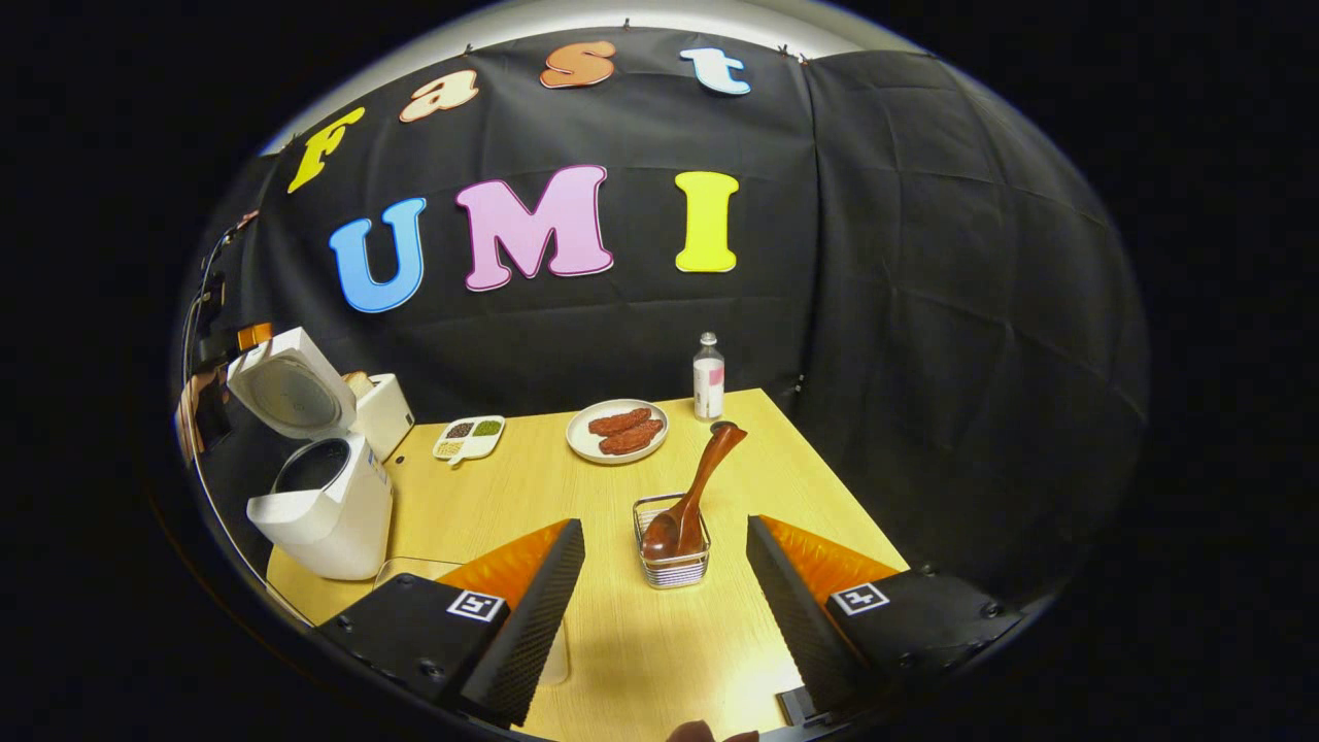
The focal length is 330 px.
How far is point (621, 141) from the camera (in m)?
0.61
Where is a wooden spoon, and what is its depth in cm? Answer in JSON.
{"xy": [671, 539], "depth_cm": 32.0}
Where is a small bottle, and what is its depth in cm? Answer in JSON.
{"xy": [707, 364], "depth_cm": 62.8}
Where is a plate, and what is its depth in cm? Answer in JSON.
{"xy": [583, 441], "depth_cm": 62.7}
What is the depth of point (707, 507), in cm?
45.4
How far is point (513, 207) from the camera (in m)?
0.62
